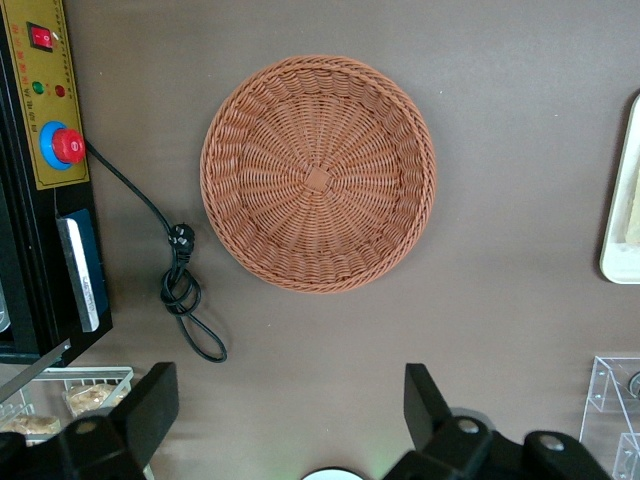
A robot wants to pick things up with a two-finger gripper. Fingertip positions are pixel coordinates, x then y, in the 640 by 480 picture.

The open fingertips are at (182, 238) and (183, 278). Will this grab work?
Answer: No

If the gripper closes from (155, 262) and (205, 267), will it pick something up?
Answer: Yes

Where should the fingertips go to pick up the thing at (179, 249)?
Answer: [[160, 265], [199, 269]]

